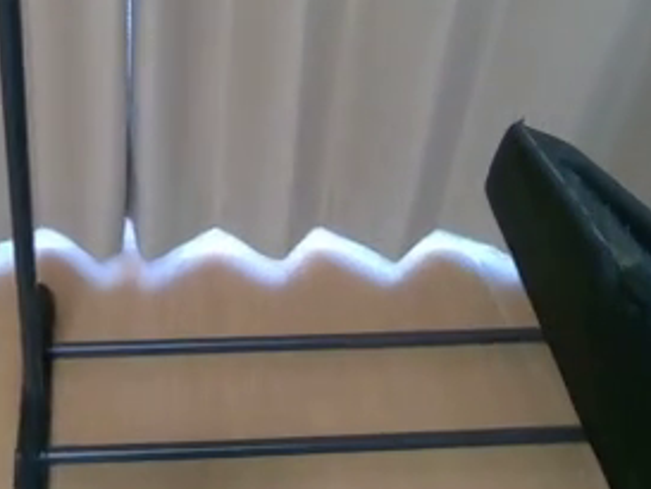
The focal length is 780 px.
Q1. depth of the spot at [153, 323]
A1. 104.0 cm

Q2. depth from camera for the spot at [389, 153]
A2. 111.6 cm

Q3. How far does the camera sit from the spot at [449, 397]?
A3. 105.3 cm

